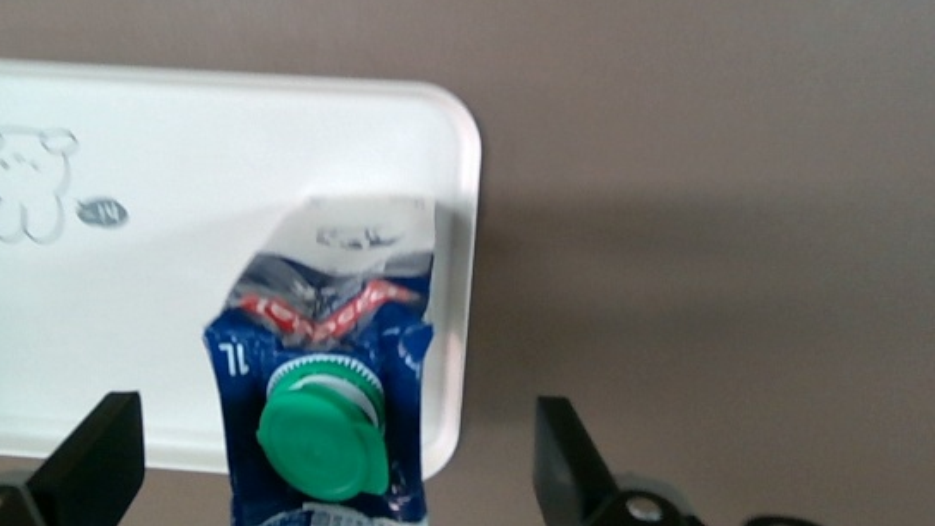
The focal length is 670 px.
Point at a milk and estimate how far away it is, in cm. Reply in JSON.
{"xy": [325, 401], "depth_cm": 16.6}
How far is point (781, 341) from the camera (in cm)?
36.0
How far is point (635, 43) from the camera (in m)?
0.34
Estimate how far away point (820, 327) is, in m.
0.36
